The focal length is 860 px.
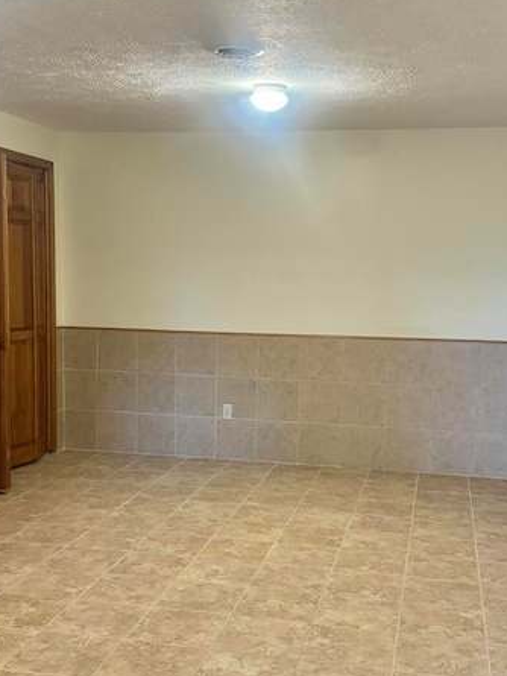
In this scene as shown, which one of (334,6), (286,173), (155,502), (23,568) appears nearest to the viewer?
(334,6)

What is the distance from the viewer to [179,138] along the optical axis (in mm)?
6190

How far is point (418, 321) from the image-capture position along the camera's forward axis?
5.91m

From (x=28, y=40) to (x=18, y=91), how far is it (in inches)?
47.2

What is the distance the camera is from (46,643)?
3112mm

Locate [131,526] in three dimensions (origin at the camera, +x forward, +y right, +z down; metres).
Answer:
(4.58, -0.66, 1.02)

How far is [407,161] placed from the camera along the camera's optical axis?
19.2 ft

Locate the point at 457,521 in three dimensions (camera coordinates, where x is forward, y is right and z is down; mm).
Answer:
(4759, 1145, 1033)

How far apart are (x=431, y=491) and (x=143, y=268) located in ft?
8.53

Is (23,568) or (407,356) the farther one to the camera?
(407,356)

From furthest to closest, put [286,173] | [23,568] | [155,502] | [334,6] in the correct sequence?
[286,173] > [155,502] > [23,568] > [334,6]

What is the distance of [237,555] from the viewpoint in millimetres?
4150

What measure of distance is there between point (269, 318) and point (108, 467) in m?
1.55

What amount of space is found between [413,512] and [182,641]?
2.16 m

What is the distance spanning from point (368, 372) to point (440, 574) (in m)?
2.23

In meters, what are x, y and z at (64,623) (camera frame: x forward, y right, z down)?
(3.29, -0.74, 1.12)

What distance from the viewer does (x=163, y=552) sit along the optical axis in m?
4.16

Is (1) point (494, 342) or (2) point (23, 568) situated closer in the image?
(2) point (23, 568)

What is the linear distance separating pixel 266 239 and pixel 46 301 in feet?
5.42

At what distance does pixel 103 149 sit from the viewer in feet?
20.6

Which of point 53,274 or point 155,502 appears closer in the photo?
point 155,502

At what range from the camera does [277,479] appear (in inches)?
223

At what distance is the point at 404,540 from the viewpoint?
4426 millimetres
